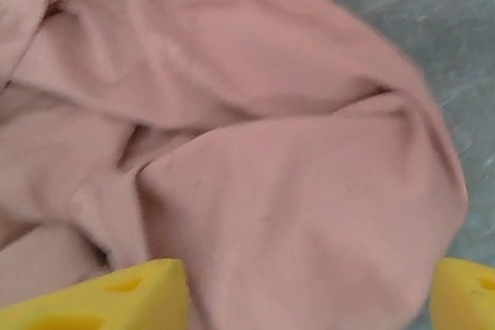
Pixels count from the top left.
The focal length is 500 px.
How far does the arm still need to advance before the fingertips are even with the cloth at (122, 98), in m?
0.169
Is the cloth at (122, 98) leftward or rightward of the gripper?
left
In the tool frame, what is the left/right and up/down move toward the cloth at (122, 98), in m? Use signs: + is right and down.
(-0.099, 0.045)
